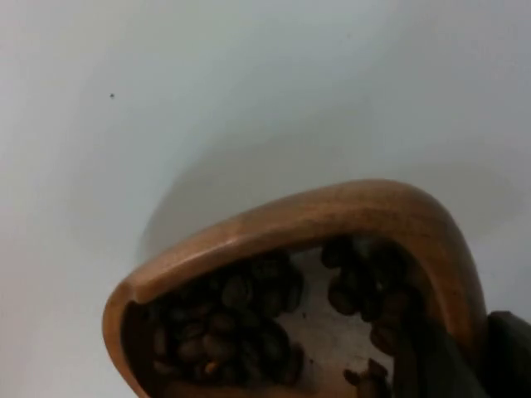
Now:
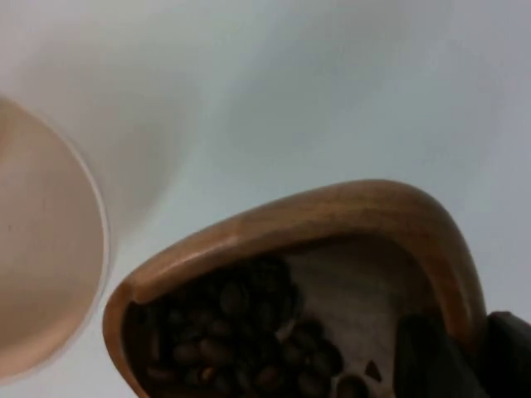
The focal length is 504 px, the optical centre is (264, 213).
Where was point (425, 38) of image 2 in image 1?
out of view
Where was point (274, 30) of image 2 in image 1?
[252, 151]
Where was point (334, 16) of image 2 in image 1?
[390, 123]
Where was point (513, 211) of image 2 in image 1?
out of view
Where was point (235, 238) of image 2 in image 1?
moved
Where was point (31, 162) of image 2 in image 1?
out of view
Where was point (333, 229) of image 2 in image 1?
on the gripper
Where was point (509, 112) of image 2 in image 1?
out of view
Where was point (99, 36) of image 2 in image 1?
out of view
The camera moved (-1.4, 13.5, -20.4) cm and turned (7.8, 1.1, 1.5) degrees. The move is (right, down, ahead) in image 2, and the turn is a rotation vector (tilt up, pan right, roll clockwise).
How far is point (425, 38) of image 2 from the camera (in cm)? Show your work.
Same point in image 1: out of view, so can't triangulate
Estimated depth ≈ 36.8 cm
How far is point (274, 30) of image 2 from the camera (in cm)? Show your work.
Same point in image 1: (252, 151)
Lens distortion: small
Without the rotation = (252, 151) rotated by (-7.8, -1.1, -1.5) degrees = (242, 220)
Parallax in y = 220 - 30 = 190 px
Pixels from centre = 220 - 213 = 7 px
Depth = (focal length · move down - pixels from centre · move ahead) / parallax = (504 · 13.5 - 7 · (-20.4)) / 190 = (6804 - (-142.8)) / 190 = 6946.8 / 190 = 36.6 cm
